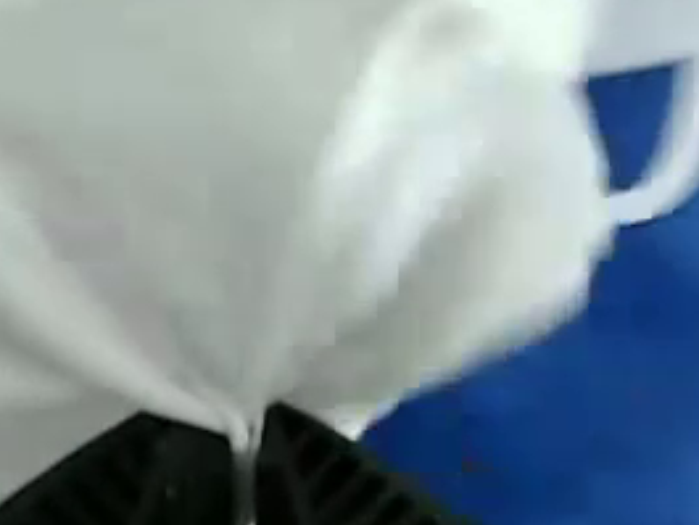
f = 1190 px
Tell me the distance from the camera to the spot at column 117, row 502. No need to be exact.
roughly 0.12 m
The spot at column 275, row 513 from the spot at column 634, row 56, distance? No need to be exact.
roughly 0.06 m
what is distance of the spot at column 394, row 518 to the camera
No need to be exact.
roughly 0.12 m
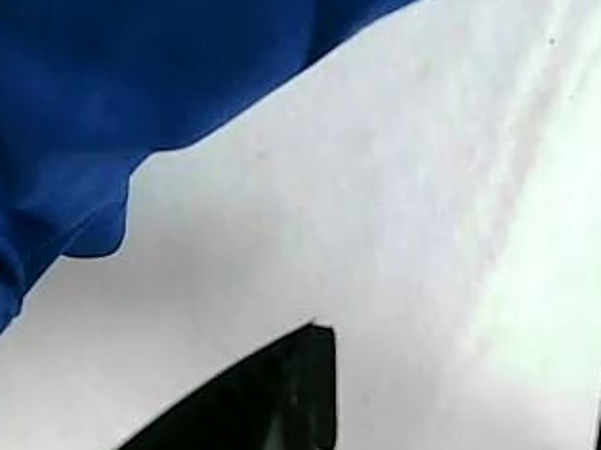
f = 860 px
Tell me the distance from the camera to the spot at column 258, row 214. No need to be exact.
roughly 0.19 m
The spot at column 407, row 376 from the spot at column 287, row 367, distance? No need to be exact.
roughly 0.10 m
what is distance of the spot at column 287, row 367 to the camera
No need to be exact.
roughly 0.12 m
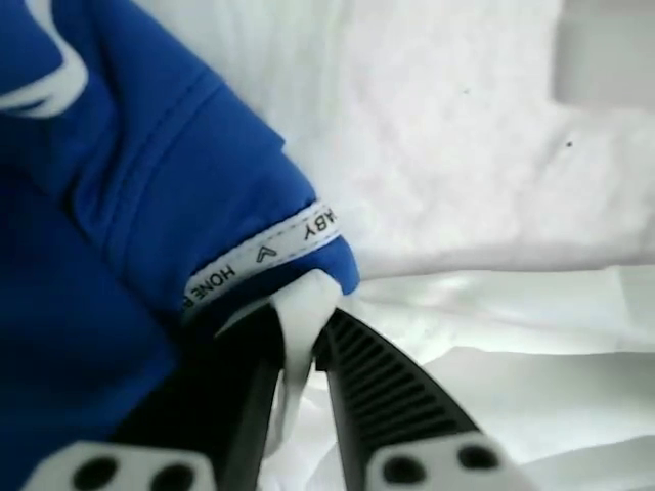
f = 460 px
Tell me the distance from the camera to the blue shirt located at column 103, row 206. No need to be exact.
roughly 0.10 m
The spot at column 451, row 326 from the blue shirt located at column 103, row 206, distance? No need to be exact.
roughly 0.10 m
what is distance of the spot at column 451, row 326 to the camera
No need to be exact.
roughly 0.14 m
